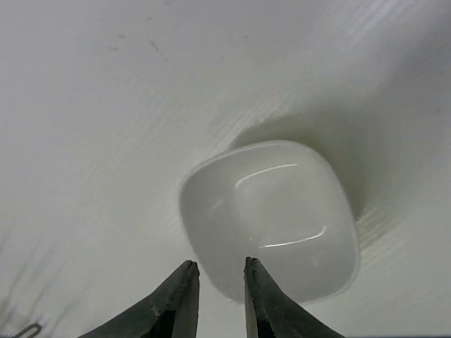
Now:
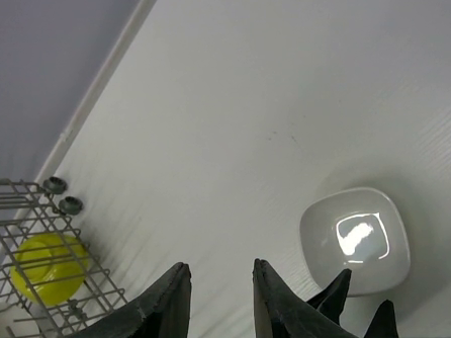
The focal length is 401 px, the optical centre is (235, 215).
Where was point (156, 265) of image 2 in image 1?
out of view
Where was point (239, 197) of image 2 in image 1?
[81, 158]
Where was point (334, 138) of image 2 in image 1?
[216, 45]
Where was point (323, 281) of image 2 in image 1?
[229, 275]
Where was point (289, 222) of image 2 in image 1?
[166, 191]
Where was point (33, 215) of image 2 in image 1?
out of view
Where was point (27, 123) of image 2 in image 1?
out of view
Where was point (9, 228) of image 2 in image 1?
out of view
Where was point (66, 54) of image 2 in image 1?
out of view
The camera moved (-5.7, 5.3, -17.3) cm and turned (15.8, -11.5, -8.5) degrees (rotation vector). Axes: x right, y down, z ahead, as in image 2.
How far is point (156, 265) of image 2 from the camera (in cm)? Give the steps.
Same point in image 1: out of view, so can't triangulate
Estimated depth ≈ 57.5 cm
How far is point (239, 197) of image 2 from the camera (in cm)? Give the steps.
Same point in image 1: (81, 158)
Lens distortion: small
Without the rotation = (81, 158) rotated by (-15.8, 11.5, 8.5) degrees = (170, 254)
Shift in x = 170 - 239 = -69 px
Pixels from centre = 170 - 235 = -65 px
Depth = (focal length * move right - pixels from centre * move ahead) / shift = (401 * (-5.7) - (-65) * (-17.3)) / (-69) = (-2285.7 - 1124.5) / (-69) = -3410.2 / (-69) = 49.4 cm
